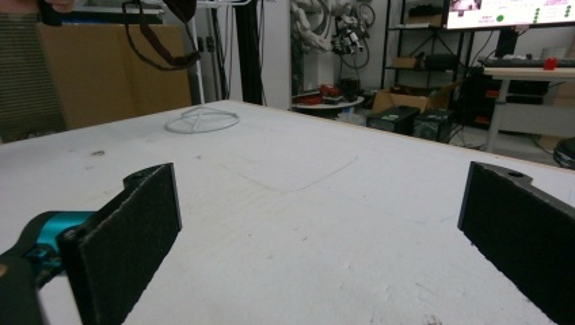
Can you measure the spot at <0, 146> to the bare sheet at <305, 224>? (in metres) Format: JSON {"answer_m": 0.536}
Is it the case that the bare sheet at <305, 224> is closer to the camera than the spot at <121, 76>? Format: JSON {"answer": true}
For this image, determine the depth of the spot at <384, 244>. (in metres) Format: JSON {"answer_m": 0.222}
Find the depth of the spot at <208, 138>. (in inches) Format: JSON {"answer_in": 18.6}
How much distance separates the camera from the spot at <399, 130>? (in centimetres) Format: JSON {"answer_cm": 161.6}
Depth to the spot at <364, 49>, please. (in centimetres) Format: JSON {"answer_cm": 326.3}
